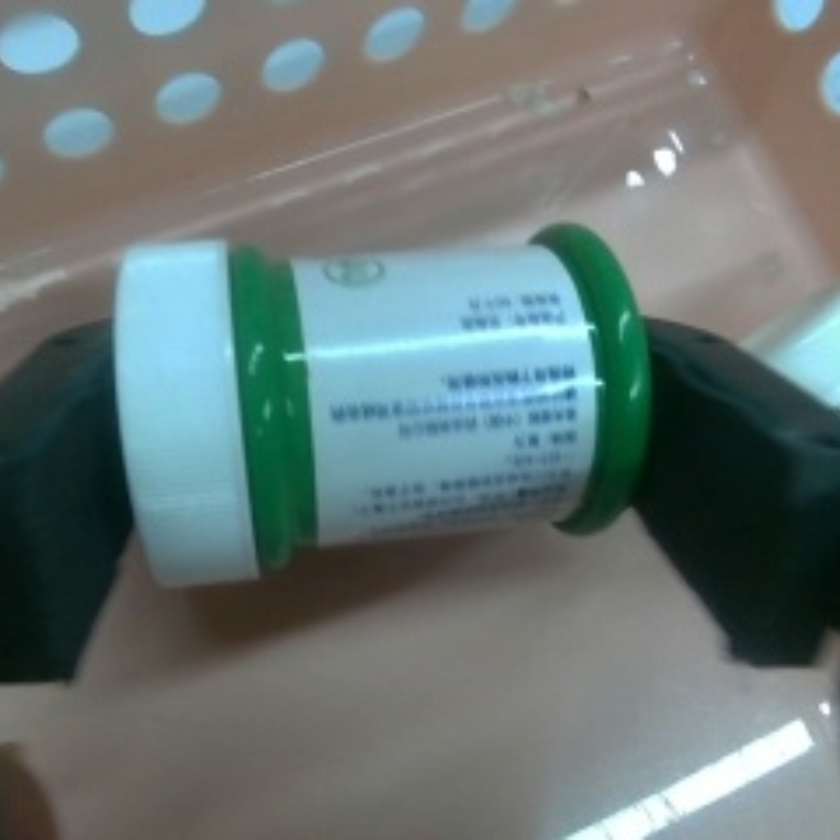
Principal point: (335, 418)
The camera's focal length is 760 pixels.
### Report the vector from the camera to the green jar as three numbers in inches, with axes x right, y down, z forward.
(0.1, -0.1, 2.9)

